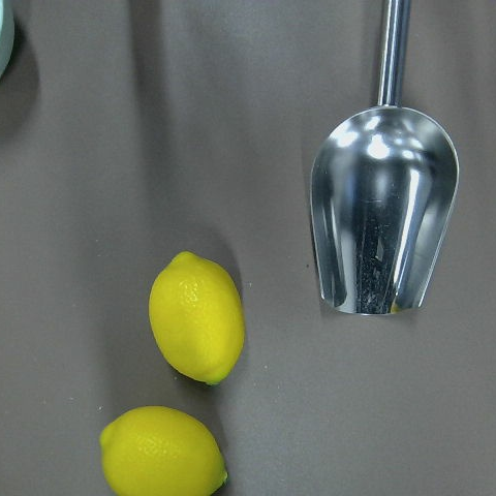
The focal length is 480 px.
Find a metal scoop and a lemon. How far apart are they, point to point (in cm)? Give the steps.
Metal scoop: pixel (386, 167), depth ≈ 31.8 cm
Lemon: pixel (195, 312), depth ≈ 30.9 cm
Offset across the image ≈ 15.8 cm
Depth offset = 31.8 − 30.9 = 0.9 cm
Straight-line distance = √(offset across the image² + depth offset²) = √(15.8² + 0.9²) = 15.8 cm
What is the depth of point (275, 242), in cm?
36.7
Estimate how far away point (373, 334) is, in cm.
36.2
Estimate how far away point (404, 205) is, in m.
0.323
